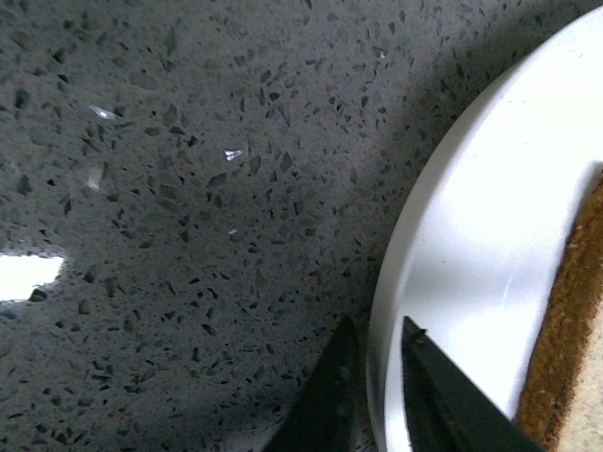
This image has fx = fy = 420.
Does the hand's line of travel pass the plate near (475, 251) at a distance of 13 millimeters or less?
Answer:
No.
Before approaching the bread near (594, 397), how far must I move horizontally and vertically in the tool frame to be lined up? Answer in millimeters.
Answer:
72 millimeters right; 37 millimeters down.
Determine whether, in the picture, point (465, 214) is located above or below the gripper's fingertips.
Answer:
Above.
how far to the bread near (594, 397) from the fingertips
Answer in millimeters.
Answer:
~82 millimeters.
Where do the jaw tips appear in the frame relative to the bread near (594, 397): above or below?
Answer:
Above.
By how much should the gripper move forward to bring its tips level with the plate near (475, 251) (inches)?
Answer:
~0.8 inches.
